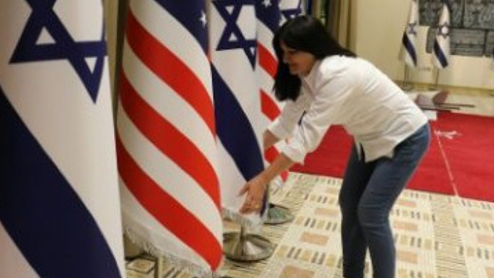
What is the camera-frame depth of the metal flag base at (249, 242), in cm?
299.0
